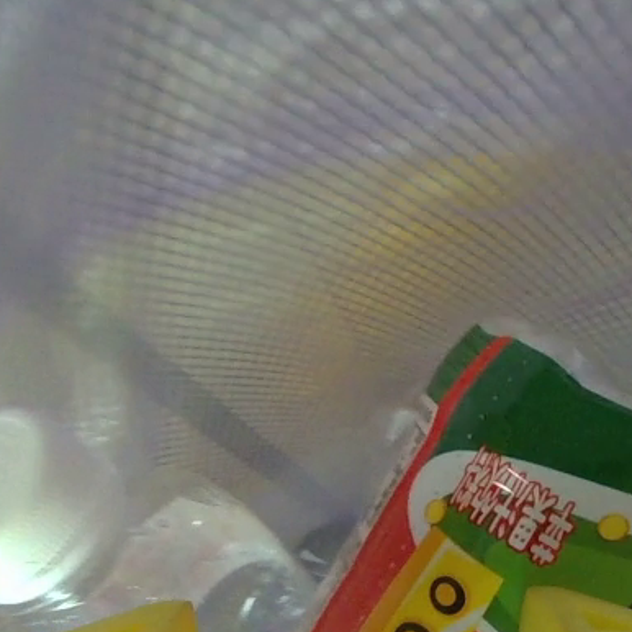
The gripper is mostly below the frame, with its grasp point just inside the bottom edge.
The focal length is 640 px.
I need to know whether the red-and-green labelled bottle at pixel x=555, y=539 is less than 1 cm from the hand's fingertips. No.
